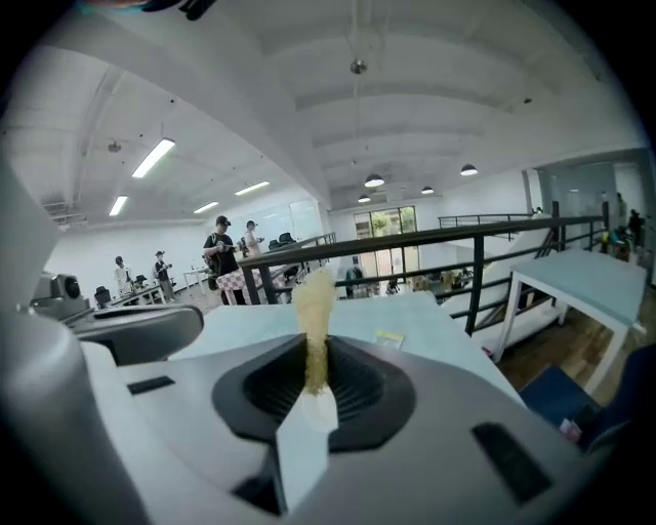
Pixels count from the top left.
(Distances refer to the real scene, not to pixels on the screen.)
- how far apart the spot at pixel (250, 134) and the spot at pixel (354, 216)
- ~4.84 m.
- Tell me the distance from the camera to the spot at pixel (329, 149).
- ~3.51 m.
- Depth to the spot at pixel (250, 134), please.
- ~1.14 m.
